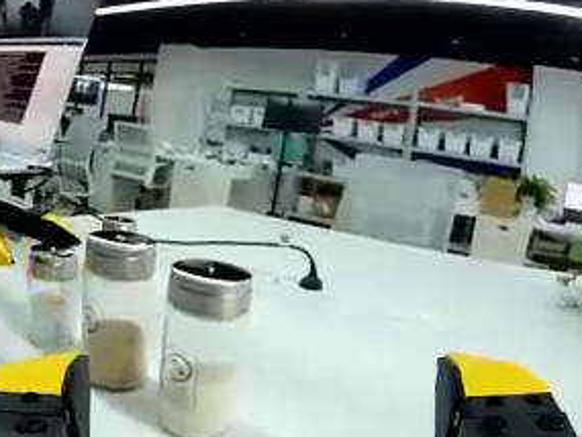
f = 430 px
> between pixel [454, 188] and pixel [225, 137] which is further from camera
Pixel [225, 137].
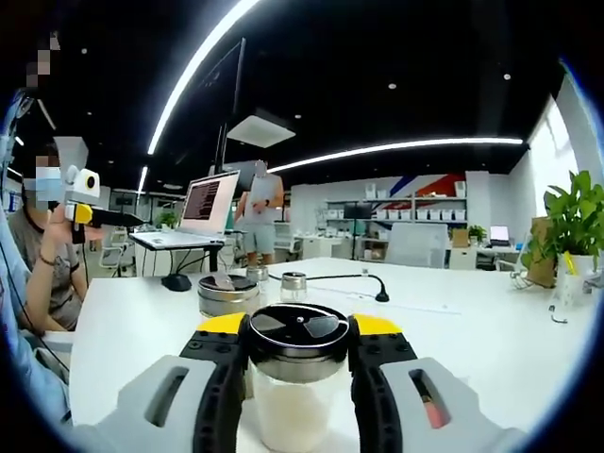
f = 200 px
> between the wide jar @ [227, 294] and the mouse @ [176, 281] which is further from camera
The mouse.
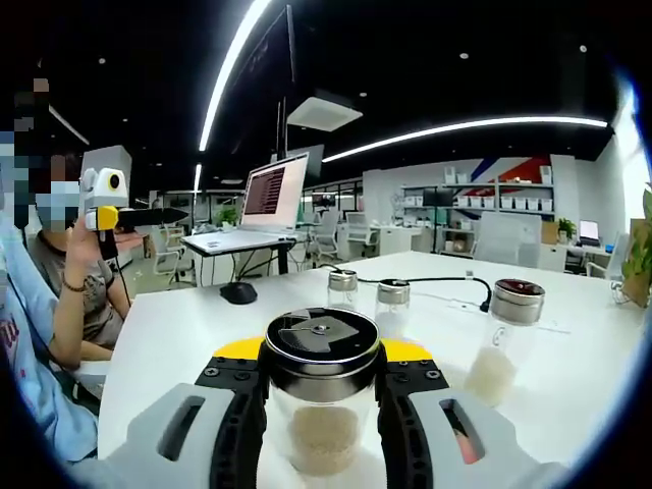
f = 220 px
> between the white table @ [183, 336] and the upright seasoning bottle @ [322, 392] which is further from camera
The white table.
